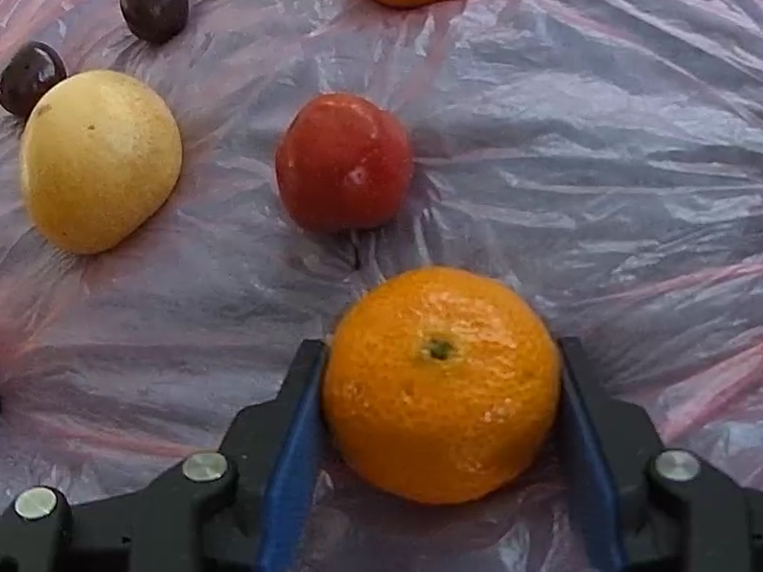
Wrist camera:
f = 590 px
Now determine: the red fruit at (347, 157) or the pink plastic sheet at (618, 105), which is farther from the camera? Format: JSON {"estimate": "pink plastic sheet"}
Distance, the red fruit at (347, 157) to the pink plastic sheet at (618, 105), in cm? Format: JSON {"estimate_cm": 7.1}
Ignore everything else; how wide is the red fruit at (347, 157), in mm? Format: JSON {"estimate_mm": 31}
